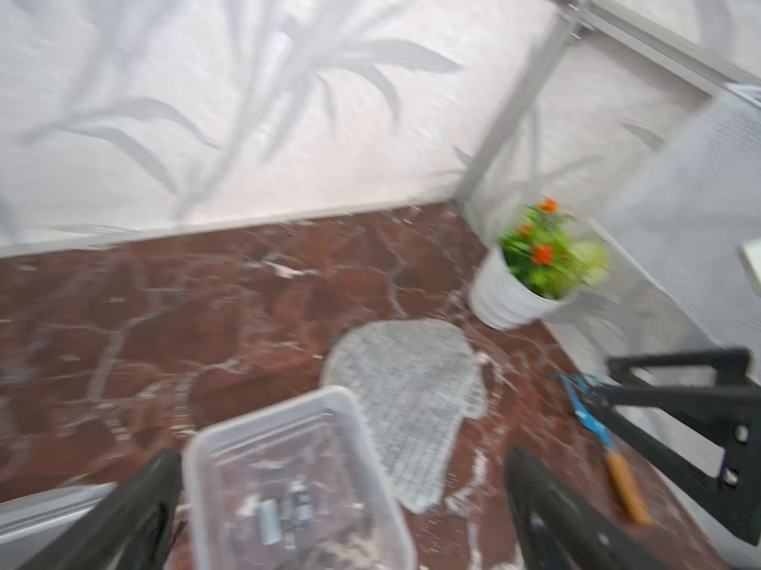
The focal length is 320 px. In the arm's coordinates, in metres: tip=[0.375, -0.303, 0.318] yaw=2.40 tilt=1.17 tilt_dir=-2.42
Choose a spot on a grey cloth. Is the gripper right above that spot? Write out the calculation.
Grey cloth: pixel (407, 365)
Where the gripper would land: (266, 533)
Offset right in the image ≈ 0.172 m
Offset up in the image ≈ 0.186 m
Image right, in the arm's axes = (cos(yaw), sin(yaw)) = (cos(2.40), sin(2.40)) = (-0.737, 0.675)
Image up, in the arm's axes = (-sin(yaw), cos(yaw)) = (-0.675, -0.737)
Move = offset right × image right + offset up × image up = 0.172 × (-0.737, 0.675) + 0.186 × (-0.675, -0.737) = (-0.252, -0.021) m
New position = tip + move = (0.375, -0.303) + (-0.252, -0.021) = (0.123, -0.324) m
Distance to move = √((-0.252)² + (-0.021)²) = 0.253 m
Lined up (within 0.02 m)? 0.253 ≥ 0.02, so no
